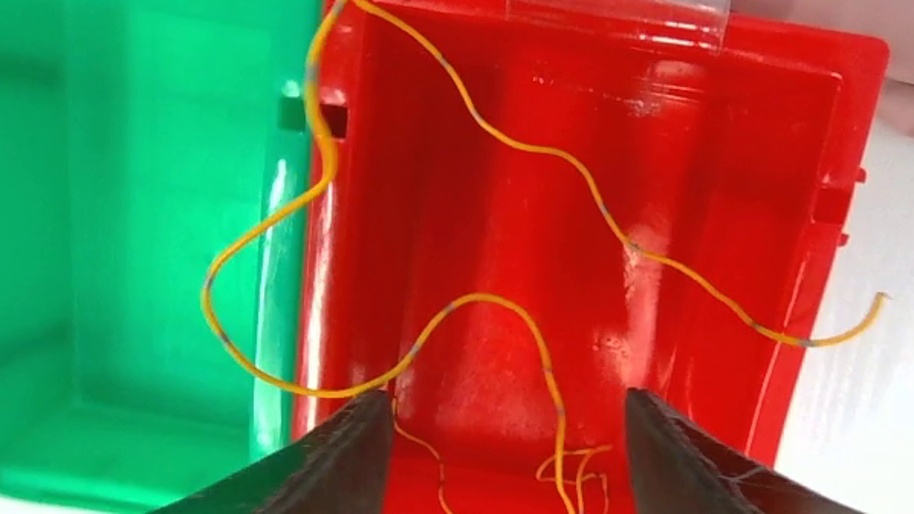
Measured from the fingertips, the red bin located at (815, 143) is 9.0 cm away.
